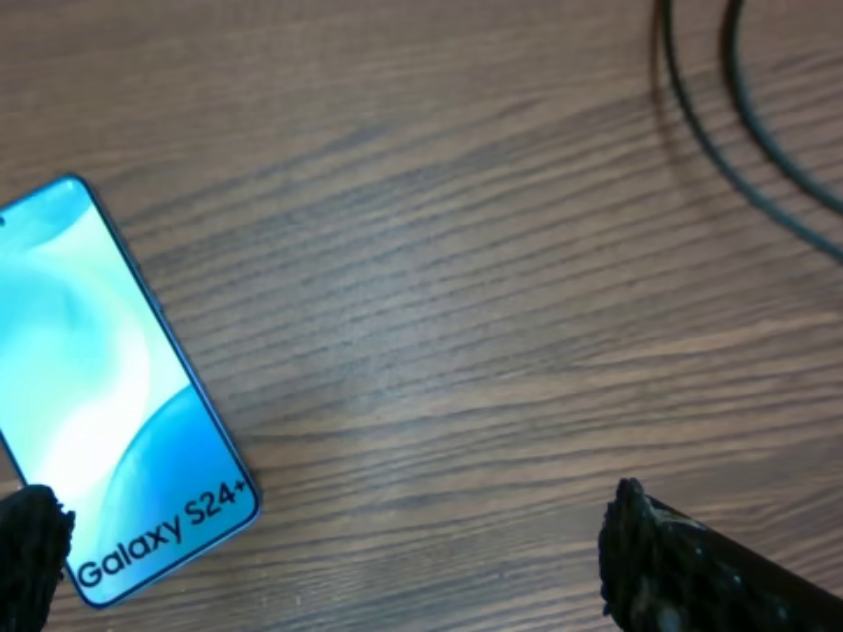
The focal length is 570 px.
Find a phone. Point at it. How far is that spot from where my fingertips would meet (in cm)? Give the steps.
Where the fingertips would meet: at (336, 519), depth ≈ 9.5 cm
Phone: at (108, 423), depth ≈ 22.0 cm
Ahead = object depth − fingertip depth = 22.0 − 9.5 = 12.5 cm
Right of the fingertips ≈ -9.0 cm
Down from the fingertips ≈ 0.8 cm
Distance = √(ahead² + right² + down²) = √(12.5² + (-9.0)² + 0.8²) = 15.4 cm
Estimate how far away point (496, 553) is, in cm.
22.6
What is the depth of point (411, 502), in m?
0.228
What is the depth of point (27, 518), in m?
0.085
